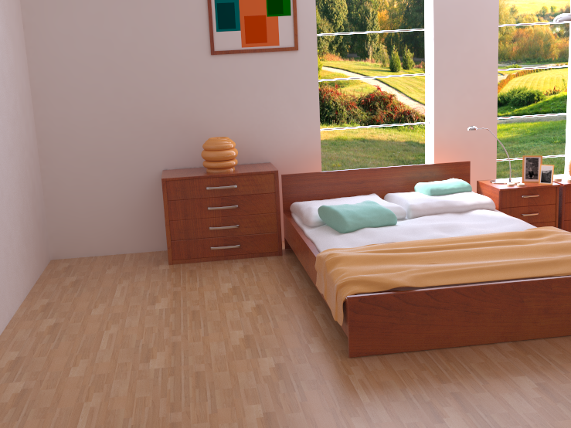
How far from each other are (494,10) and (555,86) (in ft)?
7.71

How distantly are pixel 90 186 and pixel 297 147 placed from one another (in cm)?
157

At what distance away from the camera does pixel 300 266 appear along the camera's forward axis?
183 inches

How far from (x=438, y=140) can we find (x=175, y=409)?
11.0 ft

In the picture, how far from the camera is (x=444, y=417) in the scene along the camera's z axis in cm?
263

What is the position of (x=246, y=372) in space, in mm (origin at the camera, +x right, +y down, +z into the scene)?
(-177, 712, 3078)

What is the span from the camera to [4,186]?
3935mm

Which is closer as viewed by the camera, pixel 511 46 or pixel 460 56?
pixel 460 56

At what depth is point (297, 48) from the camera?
504 cm

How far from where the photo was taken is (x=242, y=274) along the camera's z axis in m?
4.52

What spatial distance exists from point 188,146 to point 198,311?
162 centimetres

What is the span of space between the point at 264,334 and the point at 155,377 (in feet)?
2.17

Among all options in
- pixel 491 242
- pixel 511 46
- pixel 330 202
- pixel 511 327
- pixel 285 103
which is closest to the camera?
pixel 511 327

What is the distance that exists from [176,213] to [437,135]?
2.12 m

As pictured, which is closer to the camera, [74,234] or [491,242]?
[491,242]

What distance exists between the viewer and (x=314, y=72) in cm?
511

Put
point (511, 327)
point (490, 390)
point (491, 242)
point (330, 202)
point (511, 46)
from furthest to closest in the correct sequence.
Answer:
1. point (511, 46)
2. point (330, 202)
3. point (491, 242)
4. point (511, 327)
5. point (490, 390)

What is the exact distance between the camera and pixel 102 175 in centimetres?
502

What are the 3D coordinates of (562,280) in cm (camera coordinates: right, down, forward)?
(130, 31, 327)

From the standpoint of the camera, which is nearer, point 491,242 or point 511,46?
point 491,242

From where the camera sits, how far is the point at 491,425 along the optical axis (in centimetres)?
257

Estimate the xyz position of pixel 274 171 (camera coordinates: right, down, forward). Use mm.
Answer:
(-77, -300, 4795)

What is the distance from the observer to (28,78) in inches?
188
